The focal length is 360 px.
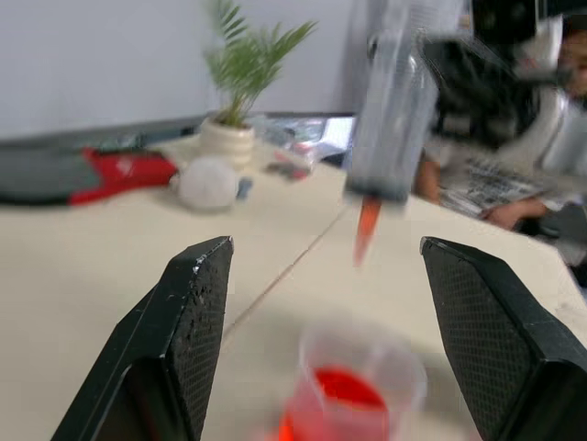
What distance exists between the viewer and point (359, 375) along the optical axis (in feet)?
0.807

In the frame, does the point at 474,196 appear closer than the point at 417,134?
No

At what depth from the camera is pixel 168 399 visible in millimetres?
61

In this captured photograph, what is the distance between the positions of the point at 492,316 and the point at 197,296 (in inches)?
2.23

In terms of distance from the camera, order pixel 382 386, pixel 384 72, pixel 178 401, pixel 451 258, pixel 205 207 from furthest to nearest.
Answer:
pixel 205 207 > pixel 382 386 > pixel 384 72 > pixel 451 258 > pixel 178 401

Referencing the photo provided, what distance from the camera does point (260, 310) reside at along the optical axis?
13.99 inches

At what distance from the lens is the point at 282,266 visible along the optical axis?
1.410 ft

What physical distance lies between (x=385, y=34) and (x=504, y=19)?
0.103m

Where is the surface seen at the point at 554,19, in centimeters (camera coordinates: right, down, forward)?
(15.7, -12.2, 21.6)

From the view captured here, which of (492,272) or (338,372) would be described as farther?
(338,372)

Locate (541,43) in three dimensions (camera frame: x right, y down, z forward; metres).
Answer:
(0.154, -0.111, 0.222)

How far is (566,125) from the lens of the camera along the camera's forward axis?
252mm

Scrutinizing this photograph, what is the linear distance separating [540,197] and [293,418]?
1.310 m

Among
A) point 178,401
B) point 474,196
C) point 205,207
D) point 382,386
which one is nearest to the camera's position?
point 178,401

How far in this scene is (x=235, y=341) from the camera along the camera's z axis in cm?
31.2

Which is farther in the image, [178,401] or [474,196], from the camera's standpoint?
[474,196]

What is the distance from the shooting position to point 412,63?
179 millimetres

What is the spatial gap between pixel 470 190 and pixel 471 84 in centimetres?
112.5

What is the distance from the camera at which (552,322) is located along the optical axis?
0.061 m

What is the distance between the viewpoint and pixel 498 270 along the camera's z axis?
0.073 metres

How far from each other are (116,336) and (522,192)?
135.1 cm

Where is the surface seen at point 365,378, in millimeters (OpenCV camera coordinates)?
(49, 105, 244)

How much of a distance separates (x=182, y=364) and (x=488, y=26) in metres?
0.273
